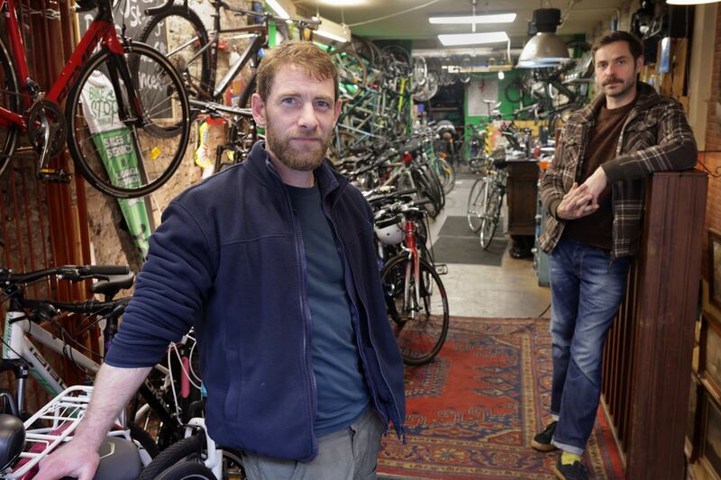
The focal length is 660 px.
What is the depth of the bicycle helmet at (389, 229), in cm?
404.7
